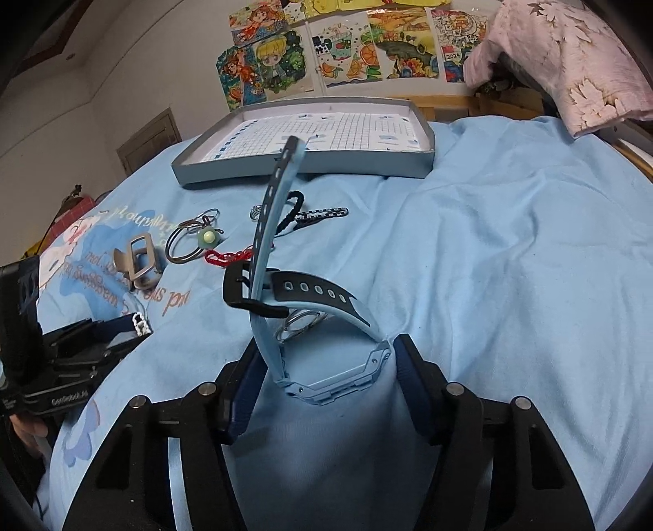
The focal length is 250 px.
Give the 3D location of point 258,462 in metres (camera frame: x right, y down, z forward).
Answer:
(-0.030, 0.080, 0.083)

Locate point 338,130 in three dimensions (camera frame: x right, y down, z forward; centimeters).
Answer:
(1.5, -22.1, 33.7)

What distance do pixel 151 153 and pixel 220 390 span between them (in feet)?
6.837

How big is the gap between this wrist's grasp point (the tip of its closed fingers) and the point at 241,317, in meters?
0.051

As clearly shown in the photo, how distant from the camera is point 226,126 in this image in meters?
0.389

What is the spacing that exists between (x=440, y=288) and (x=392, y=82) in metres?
1.093

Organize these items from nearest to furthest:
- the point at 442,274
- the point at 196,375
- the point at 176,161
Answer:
the point at 196,375 < the point at 442,274 < the point at 176,161

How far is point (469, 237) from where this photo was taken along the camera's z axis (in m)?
0.137

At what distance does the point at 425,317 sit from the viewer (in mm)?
116

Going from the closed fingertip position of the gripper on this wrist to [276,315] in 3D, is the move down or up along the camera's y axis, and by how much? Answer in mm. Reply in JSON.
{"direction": "up", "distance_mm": 24}

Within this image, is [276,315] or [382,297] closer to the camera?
[276,315]

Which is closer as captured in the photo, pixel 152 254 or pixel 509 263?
pixel 509 263

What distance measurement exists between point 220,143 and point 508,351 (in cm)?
46.9

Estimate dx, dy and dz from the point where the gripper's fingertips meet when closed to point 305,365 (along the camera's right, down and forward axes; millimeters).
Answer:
(-11, 2, -27)

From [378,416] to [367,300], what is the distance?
0.213 feet

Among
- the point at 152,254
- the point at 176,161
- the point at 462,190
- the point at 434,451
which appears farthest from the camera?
the point at 176,161

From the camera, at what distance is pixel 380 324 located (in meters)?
0.120

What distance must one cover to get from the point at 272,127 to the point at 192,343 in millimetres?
381

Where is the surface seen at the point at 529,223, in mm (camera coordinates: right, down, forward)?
(123, -32, 115)

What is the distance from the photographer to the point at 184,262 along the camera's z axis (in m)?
0.208

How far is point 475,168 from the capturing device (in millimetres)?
208

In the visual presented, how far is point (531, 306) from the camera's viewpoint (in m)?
0.084

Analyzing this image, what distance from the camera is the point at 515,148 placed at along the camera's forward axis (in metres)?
0.204

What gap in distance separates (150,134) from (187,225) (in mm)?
1802

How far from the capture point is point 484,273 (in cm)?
12.0

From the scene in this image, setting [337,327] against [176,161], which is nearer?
[337,327]

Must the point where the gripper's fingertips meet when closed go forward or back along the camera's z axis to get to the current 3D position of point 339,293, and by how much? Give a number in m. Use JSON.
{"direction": "back", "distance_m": 0.032}
